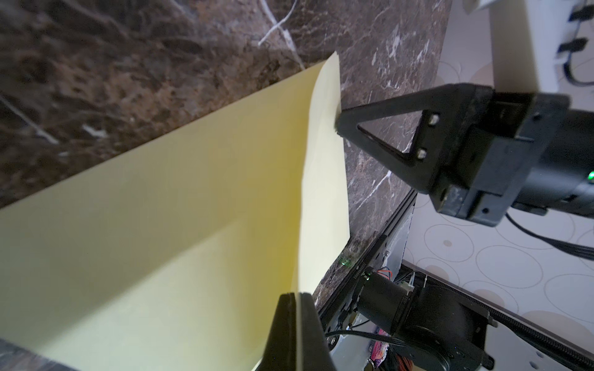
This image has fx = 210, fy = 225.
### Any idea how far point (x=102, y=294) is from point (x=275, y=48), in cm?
13.0 centimetres

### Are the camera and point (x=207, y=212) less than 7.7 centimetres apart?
no

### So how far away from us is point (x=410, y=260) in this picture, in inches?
24.8 inches.

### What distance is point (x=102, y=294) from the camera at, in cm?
8.2 centimetres.

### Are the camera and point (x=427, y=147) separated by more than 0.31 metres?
no

